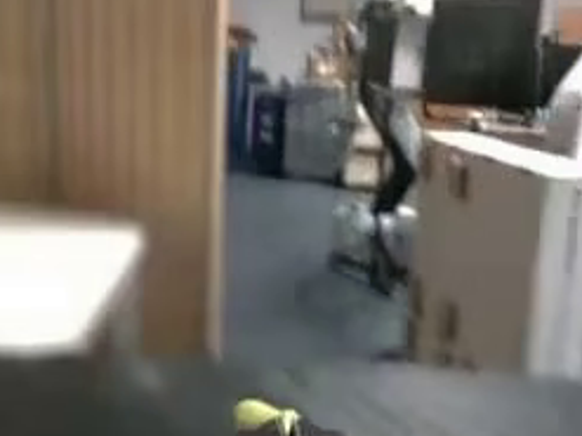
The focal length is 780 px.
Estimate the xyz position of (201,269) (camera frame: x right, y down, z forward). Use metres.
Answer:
(-0.146, 0.085, 1.242)

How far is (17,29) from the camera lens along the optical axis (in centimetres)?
140.7

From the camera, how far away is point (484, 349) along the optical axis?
6.072 feet

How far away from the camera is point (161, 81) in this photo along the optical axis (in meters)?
1.265

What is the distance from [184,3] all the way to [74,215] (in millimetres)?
489

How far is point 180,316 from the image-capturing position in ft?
4.312

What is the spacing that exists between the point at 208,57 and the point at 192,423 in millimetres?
661

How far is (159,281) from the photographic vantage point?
4.386 ft

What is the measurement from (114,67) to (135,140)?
13.6 centimetres

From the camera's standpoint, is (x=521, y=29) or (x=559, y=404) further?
(x=521, y=29)

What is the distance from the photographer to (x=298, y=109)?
20.580ft

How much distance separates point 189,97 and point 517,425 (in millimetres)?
757

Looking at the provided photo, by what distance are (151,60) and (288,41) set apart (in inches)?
222.30

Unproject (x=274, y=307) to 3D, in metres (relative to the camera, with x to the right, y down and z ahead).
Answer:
(-0.088, 0.446, 3.816)

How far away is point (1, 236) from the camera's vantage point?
1.284 metres

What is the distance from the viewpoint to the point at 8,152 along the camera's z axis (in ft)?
4.717

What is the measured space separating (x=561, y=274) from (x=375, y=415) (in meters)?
0.846

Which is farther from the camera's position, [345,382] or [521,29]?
[521,29]

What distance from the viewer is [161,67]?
49.64 inches

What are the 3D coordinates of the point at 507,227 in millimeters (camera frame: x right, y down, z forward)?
(452, 22, 1644)
